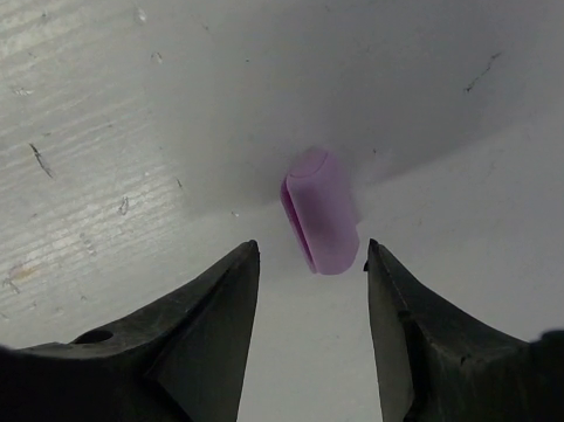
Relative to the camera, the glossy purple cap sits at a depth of 15.2 centimetres.
